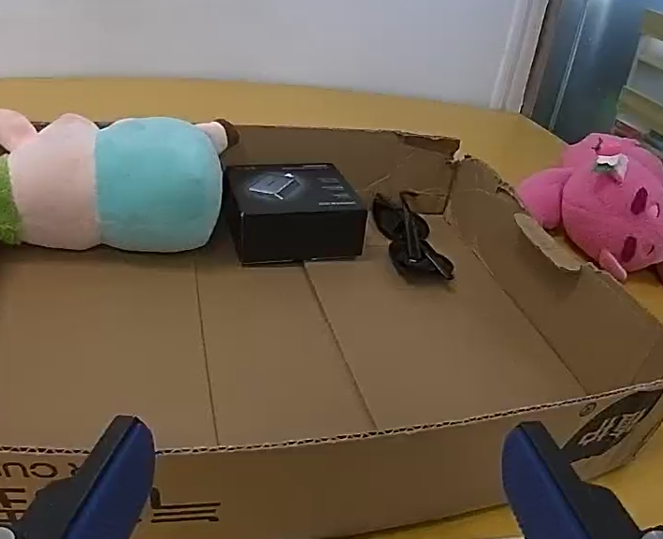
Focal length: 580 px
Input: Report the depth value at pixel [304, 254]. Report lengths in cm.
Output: Approx. 44.9 cm.
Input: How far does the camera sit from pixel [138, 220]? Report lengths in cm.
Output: Approx. 38.5 cm.
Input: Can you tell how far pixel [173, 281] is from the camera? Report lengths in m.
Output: Approx. 0.401 m.
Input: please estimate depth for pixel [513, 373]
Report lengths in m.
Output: Approx. 0.384 m.
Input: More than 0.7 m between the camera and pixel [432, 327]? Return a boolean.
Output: False
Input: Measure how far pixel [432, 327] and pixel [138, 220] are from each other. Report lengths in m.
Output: Approx. 0.223 m.
